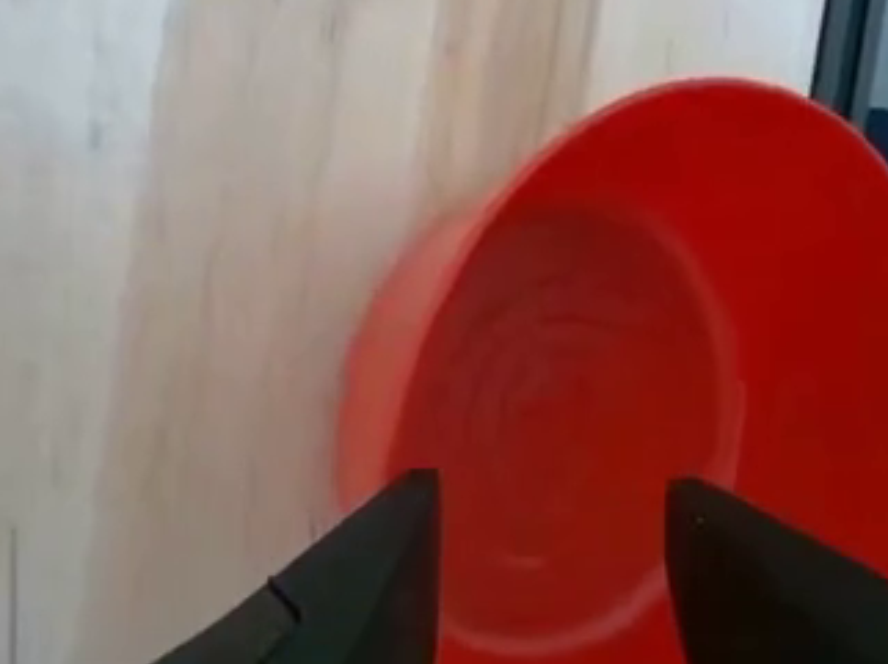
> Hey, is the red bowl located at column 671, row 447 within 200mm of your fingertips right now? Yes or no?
Yes
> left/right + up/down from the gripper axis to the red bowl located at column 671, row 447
Right: 32mm, then down: 30mm
